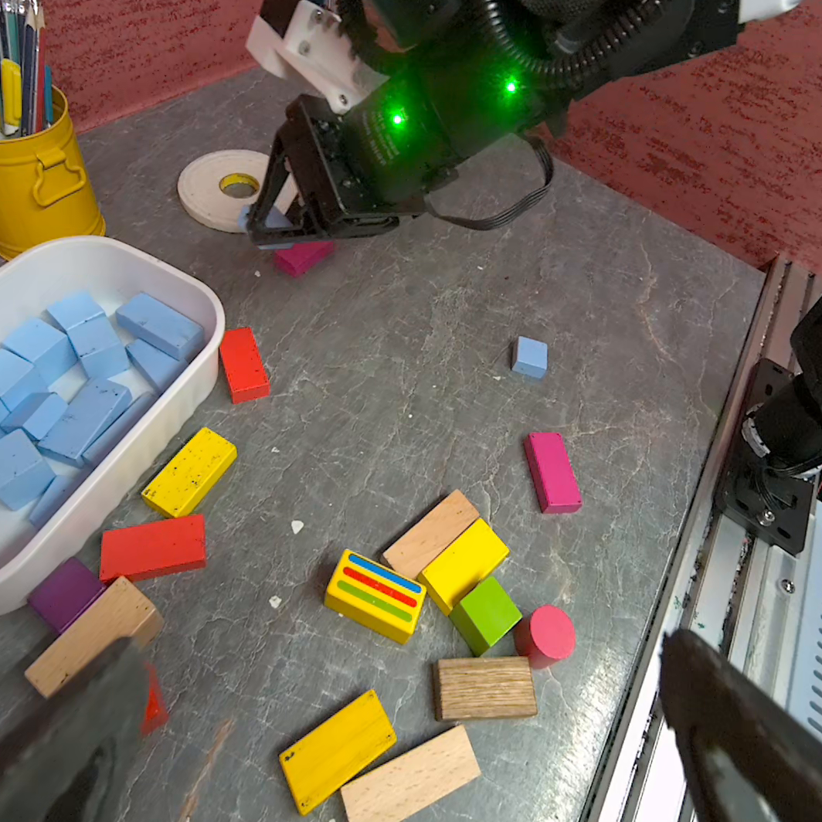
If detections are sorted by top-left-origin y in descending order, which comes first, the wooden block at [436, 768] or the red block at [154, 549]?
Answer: The wooden block.
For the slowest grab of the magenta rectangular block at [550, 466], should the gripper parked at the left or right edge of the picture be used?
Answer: Left.
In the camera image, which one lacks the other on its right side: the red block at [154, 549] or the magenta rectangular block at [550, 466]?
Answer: The magenta rectangular block.
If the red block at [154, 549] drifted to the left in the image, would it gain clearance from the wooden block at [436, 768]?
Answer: Yes.
